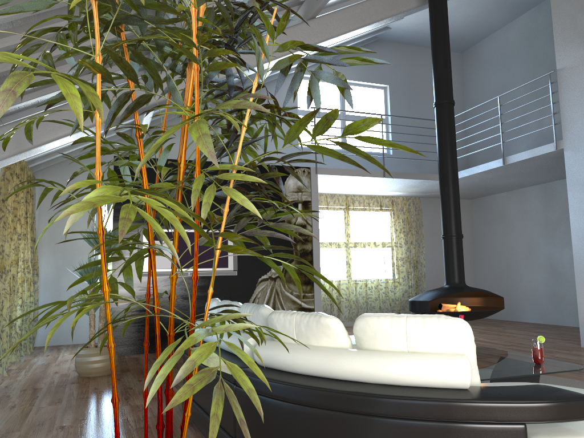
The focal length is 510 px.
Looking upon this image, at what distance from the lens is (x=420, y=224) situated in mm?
16585

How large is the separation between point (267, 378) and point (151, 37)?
1529 millimetres

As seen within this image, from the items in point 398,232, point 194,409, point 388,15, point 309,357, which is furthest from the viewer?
point 398,232

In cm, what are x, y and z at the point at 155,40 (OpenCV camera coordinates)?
(-38, -50, 140)

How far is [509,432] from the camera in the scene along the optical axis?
5.63 ft

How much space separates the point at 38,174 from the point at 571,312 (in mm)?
8979

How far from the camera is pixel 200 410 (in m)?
3.04

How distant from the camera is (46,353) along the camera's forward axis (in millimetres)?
6807

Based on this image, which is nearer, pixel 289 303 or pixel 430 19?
pixel 430 19

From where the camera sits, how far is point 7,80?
0.81 m

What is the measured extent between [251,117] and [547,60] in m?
9.23

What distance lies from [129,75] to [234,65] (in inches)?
11.7

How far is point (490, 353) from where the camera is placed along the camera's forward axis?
3.98 m

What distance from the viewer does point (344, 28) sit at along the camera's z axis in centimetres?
635

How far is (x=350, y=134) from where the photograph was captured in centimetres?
109

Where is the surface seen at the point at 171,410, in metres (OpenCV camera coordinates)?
(-0.33, 0.52, 1.38)

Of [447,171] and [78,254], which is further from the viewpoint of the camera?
[78,254]

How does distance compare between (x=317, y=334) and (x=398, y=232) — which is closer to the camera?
(x=317, y=334)

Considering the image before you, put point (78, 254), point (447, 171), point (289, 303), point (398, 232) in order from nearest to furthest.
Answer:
1. point (447, 171)
2. point (289, 303)
3. point (78, 254)
4. point (398, 232)

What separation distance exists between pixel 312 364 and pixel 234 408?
1243 mm

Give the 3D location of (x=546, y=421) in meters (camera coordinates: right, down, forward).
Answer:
(0.86, 0.69, 1.72)

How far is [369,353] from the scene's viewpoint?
6.56ft

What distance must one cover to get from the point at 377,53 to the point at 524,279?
5319mm
